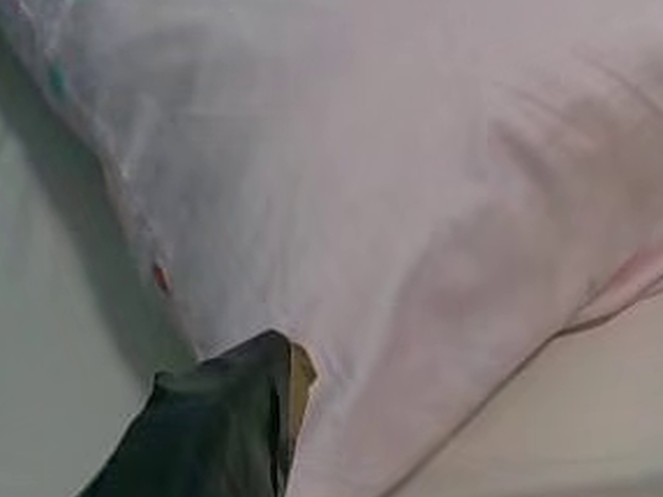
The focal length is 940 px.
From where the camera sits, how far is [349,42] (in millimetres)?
426

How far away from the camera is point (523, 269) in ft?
1.356

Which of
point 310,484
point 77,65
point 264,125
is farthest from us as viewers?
point 77,65

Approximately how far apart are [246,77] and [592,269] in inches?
7.21

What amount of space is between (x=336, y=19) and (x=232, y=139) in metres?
0.075

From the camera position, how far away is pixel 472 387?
405 mm

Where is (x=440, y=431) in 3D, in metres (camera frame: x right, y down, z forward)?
(0.045, 0.077, 0.395)

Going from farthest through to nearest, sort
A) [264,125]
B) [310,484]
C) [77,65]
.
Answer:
[77,65], [264,125], [310,484]

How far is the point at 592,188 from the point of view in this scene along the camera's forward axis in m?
0.426

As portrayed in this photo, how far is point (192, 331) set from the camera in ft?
1.332

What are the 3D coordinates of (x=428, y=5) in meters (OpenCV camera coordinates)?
(0.045, -0.112, 0.435)

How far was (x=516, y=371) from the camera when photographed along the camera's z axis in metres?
0.435

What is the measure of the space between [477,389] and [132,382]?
0.196m

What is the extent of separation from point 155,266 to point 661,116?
0.796ft

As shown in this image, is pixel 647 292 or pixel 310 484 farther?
pixel 647 292

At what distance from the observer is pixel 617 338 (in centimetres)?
46.5

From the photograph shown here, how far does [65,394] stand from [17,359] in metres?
0.042

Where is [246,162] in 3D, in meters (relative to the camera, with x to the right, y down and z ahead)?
(-0.035, -0.036, 0.409)

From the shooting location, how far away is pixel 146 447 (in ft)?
0.266

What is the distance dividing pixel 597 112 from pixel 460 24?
0.242ft

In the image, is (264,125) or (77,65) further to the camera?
(77,65)

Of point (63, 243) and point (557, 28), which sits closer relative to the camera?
point (557, 28)

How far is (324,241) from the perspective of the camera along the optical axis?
0.387 meters
